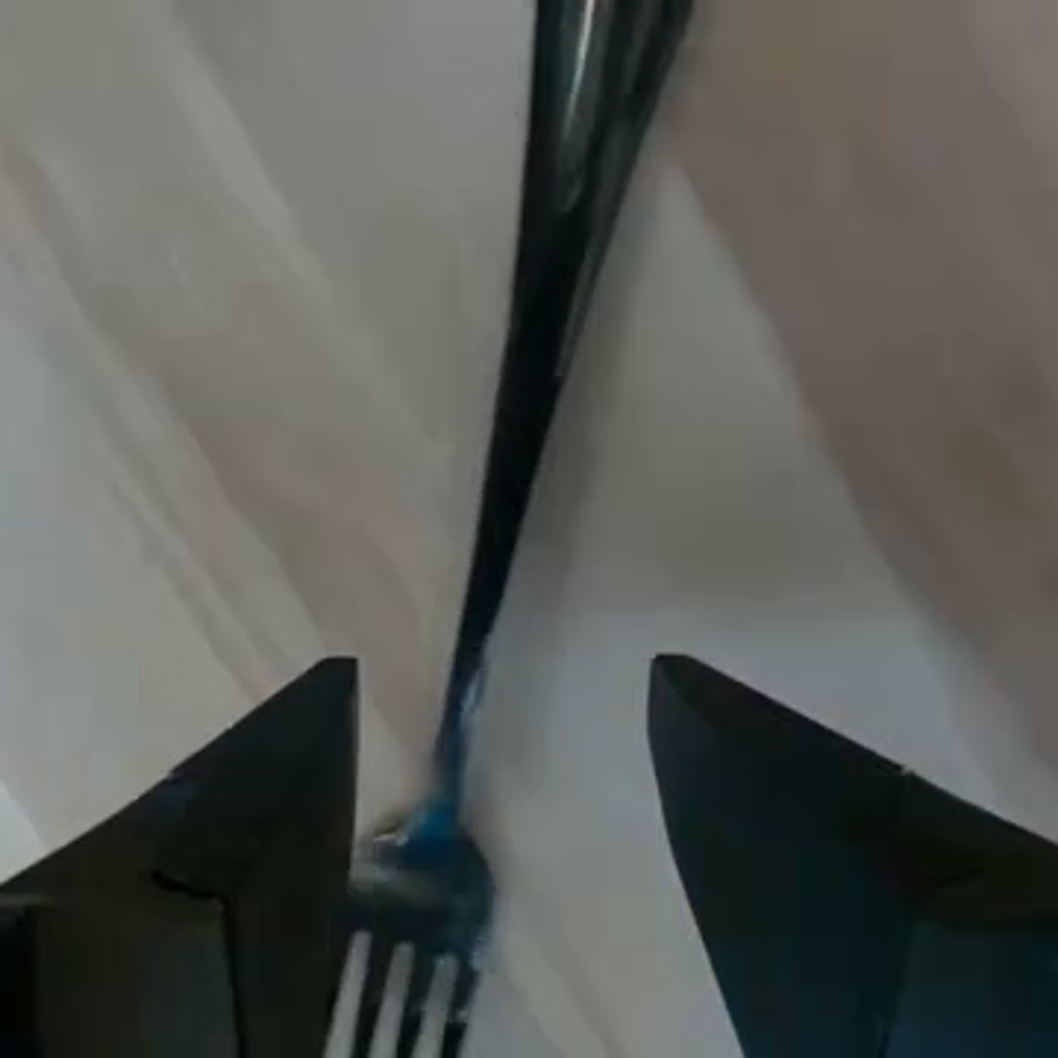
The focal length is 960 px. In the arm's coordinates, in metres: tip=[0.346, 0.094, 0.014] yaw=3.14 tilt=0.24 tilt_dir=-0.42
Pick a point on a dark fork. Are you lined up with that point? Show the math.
Dark fork: at (506, 442)
Spot straight below the gripper: (539, 626)
Error right in the image ≈ -0.005 m
Error up in the image ≈ 0.026 m
Image right, in the arm's axes = (cos(yaw), sin(yaw)) = (cos(3.14), sin(3.14)) = (-1.000, 0.002)
Image up, in the arm's axes = (-sin(yaw), cos(yaw)) = (-0.002, -1.000)
Move = error right * image right + error up * image up = -0.005 * (-1.000, 0.002) + 0.026 * (-0.002, -1.000) = (0.005, -0.026) m
Goal = tip + move = (0.346, 0.094) + (0.005, -0.026) = (0.351, 0.068) m
Length of the move = sqrt(0.005^2 + (-0.026)^2) = 0.026 m
Lined up (within 0.02 m)? 0.026 >= 0.02, so no
